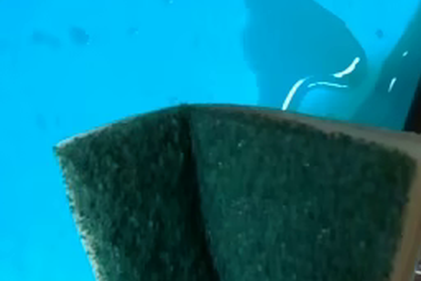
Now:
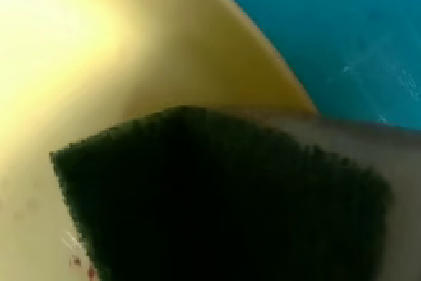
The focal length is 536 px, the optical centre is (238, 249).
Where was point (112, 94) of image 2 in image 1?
out of view
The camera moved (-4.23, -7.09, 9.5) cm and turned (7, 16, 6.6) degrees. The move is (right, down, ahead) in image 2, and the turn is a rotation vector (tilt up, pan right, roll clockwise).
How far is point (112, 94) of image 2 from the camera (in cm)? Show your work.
Same point in image 1: out of view, so can't triangulate
Estimated depth: about 9.7 cm
